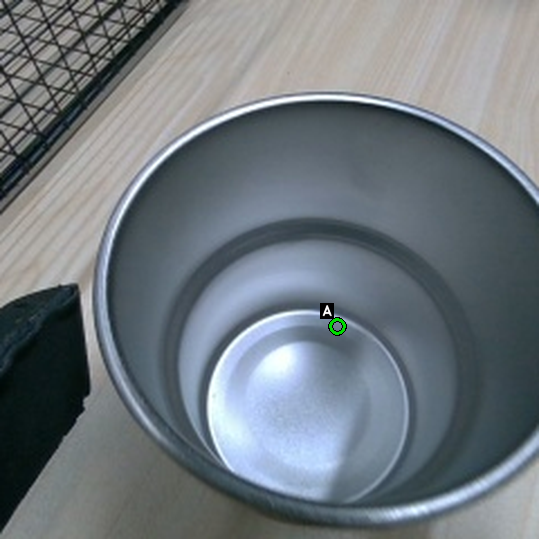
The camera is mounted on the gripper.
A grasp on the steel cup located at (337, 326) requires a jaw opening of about 70 millimetres.
